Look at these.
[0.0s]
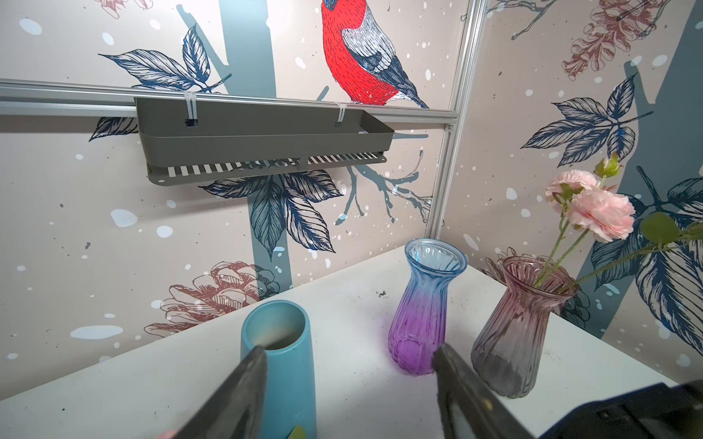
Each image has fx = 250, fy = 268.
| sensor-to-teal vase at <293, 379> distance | 26.0 centimetres |
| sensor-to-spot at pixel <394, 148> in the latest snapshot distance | 73.2 centimetres |
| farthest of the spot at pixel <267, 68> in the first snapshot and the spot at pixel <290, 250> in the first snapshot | the spot at pixel <290, 250> in the first snapshot |
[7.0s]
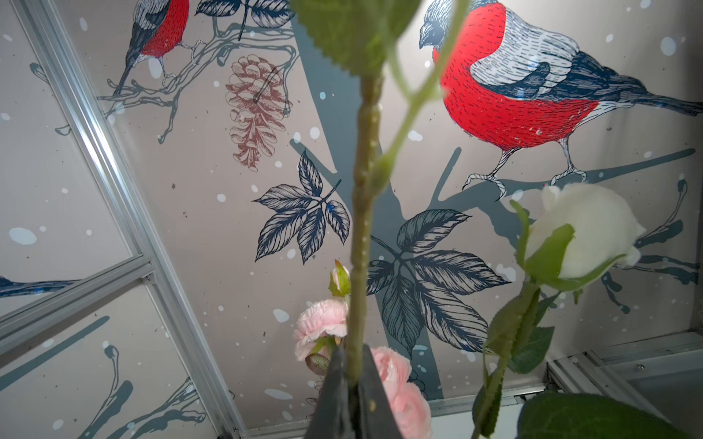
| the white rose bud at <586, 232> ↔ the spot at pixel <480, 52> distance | 34.2 centimetres |
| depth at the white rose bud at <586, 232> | 13.1 centimetres |
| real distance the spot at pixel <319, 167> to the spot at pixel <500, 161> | 30.2 centimetres |
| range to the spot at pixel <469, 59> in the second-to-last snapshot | 73.5 centimetres |
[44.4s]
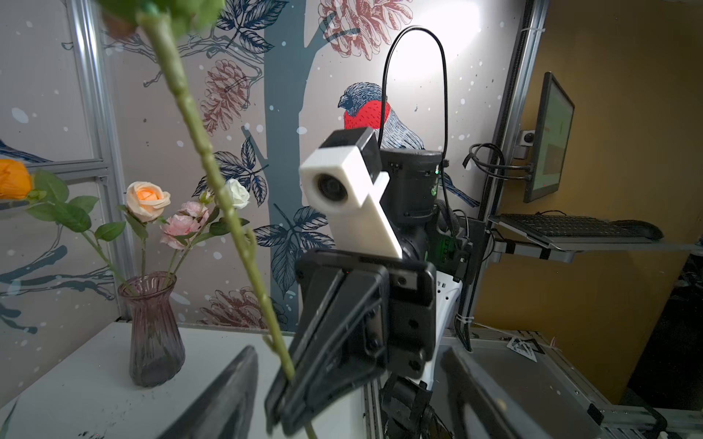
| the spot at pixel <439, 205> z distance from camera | 25.7 centimetres |
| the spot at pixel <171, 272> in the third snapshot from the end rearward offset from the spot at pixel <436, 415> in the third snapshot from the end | 8.4 centimetres |
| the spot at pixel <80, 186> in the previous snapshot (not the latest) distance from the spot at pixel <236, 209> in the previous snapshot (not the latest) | 26.4 centimetres |
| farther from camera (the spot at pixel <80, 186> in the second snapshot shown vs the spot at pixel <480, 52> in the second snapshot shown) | the spot at pixel <80, 186> in the second snapshot shown |
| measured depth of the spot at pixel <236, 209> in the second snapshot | 46.6 centimetres |
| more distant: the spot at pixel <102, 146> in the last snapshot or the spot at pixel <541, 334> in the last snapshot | the spot at pixel <541, 334> in the last snapshot |
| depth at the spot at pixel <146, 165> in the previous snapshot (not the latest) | 47.0 centimetres |
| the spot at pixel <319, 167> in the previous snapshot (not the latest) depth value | 42.8 centimetres |
